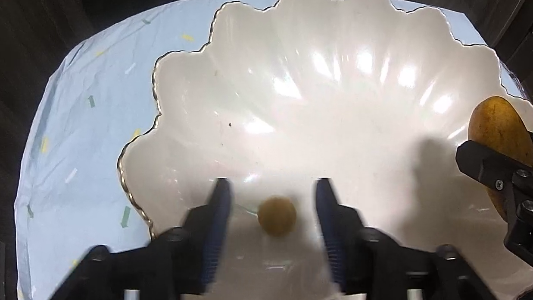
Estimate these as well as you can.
(1) Can you measure the small round tan fruit at (276, 215) to the white scalloped bowl at (358, 92) in cm? Roughly is fine.
Solution: ~12 centimeters
(2) Which is farther away in this picture, the white scalloped bowl or the small round tan fruit at (276, 215)?
Solution: The white scalloped bowl, it's more distant.
(3) check: width of the small round tan fruit at (276, 215) < 5 centimeters?
Solution: yes
